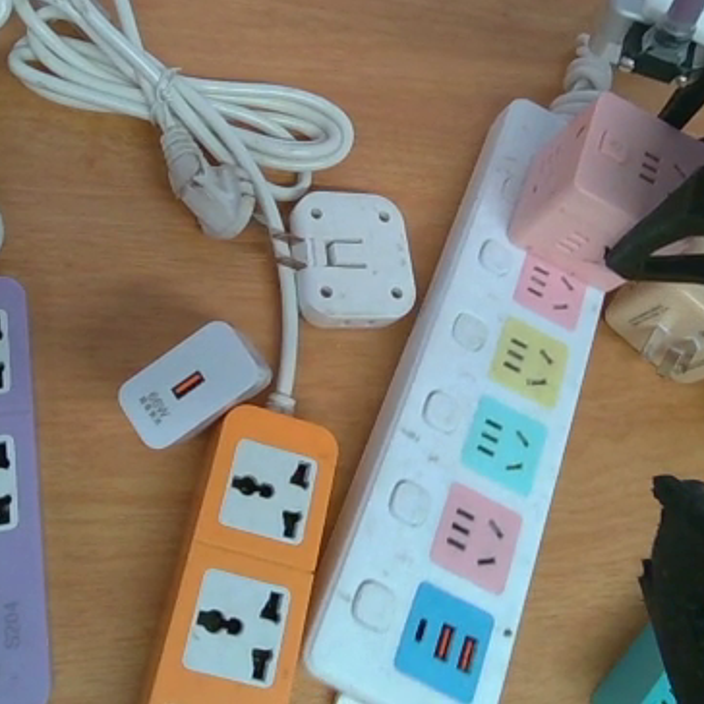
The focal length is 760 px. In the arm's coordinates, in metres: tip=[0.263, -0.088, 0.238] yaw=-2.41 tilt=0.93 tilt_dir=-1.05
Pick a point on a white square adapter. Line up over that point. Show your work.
White square adapter: at (213, 370)
Spot straight below the gripper: (134, 582)
Error right in the picture ≈ 0.017 m
Error up in the picture ≈ 0.070 m
Picture right, in the arm's axes = (cos(yaw), sin(yaw)) = (cos(-2.41), sin(-2.41)) = (-0.744, -0.668)
Picture up, in the arm's axes = (-sin(yaw), cos(yaw)) = (0.668, -0.744)
Move = error right × picture right + error up × picture up = 0.017 × (-0.744, -0.668) + 0.070 × (0.668, -0.744) = (0.034, -0.063) m
New position = tip + move = (0.263, -0.088) + (0.034, -0.063) = (0.297, -0.151) m
Distance to move = √(0.034² + (-0.063)²) = 0.072 m
Lined up to begin with (within 0.02 m)? 0.072 ≥ 0.02, so no
